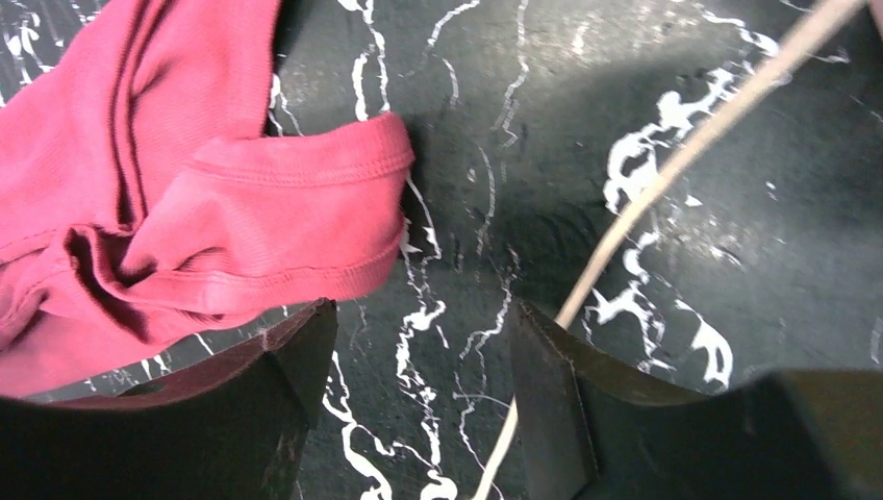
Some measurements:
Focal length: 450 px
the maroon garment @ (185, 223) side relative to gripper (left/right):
left
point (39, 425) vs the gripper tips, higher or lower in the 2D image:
lower
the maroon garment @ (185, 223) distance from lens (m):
0.18
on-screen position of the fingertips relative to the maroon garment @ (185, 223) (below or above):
below
